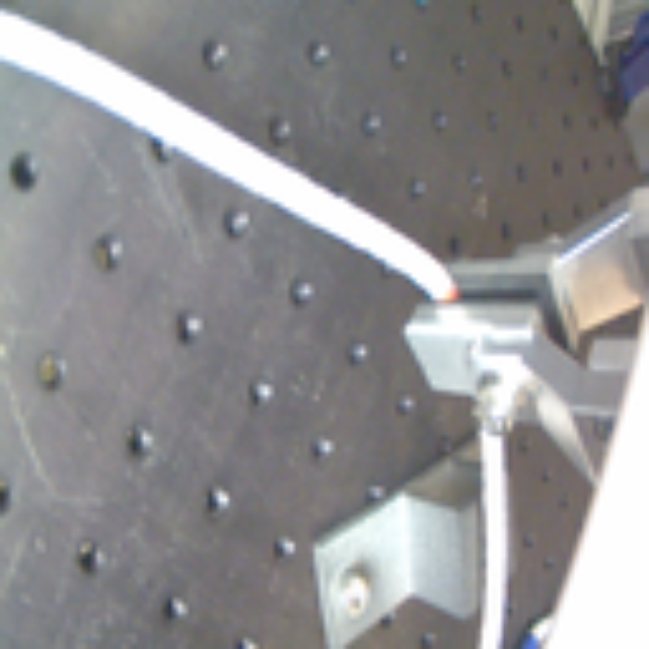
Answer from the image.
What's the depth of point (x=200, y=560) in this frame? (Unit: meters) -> It's 0.129 m away.
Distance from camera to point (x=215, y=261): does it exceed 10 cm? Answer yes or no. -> Yes.
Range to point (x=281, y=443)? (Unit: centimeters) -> Depth: 14.4 cm.
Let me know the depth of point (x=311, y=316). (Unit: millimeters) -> Approximately 149 mm.
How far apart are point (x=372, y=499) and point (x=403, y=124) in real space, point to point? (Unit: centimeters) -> The distance is about 9.3 cm.
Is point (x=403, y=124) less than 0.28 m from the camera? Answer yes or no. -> Yes.
